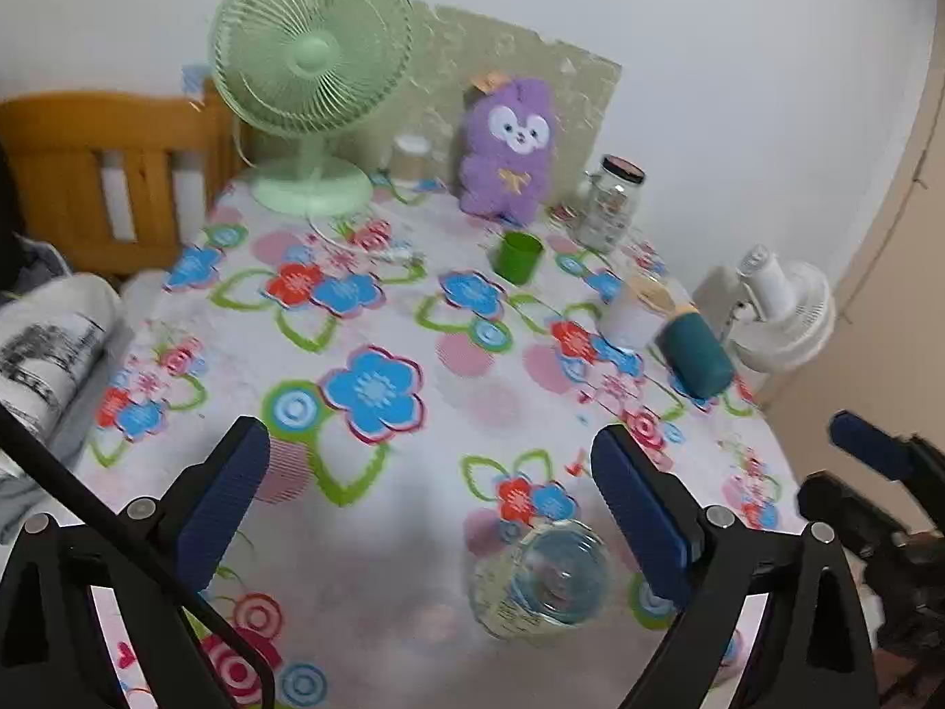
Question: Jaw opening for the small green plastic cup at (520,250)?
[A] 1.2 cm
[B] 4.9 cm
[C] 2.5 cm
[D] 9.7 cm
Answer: B

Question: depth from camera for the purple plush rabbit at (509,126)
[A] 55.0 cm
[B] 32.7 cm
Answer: A

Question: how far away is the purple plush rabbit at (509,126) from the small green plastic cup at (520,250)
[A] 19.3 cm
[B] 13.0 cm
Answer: A

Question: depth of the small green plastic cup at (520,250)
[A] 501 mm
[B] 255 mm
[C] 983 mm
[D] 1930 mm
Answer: A

